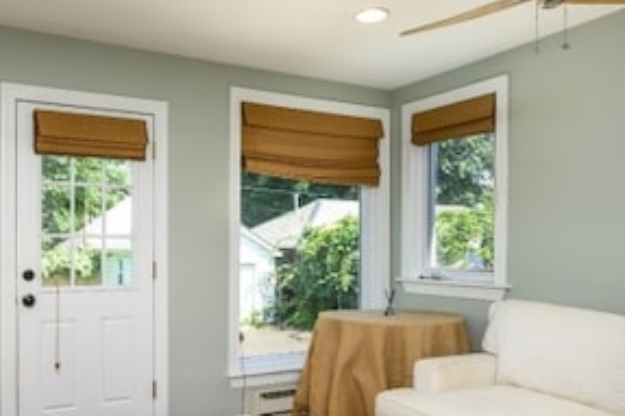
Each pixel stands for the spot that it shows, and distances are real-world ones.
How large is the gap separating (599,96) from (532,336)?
4.26 feet

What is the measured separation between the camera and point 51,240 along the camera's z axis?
3.01 meters

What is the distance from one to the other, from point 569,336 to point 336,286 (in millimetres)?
1723

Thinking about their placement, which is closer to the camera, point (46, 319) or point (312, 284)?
point (46, 319)

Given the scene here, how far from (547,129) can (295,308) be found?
191 centimetres

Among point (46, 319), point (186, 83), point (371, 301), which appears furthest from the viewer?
point (371, 301)

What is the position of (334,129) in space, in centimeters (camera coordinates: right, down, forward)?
(11, -53, 409)

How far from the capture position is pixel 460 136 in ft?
12.9

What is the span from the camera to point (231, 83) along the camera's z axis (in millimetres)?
3722

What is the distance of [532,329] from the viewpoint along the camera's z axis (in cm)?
304

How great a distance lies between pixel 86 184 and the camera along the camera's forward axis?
10.3 ft

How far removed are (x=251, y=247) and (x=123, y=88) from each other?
52.6 inches

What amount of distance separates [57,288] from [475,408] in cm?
224

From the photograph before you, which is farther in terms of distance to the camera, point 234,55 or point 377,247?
point 377,247

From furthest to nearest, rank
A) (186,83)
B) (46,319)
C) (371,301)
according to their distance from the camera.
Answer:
1. (371,301)
2. (186,83)
3. (46,319)

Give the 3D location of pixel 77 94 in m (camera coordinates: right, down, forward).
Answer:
(-1.36, -0.64, 3.10)

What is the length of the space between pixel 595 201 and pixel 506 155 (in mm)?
599

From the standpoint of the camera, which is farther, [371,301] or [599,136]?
[371,301]

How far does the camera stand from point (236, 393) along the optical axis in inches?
142

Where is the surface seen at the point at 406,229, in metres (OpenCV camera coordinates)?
(0.63, 0.18, 4.26)

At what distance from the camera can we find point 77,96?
311 cm

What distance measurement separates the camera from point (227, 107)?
145 inches

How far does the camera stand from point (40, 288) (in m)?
2.94
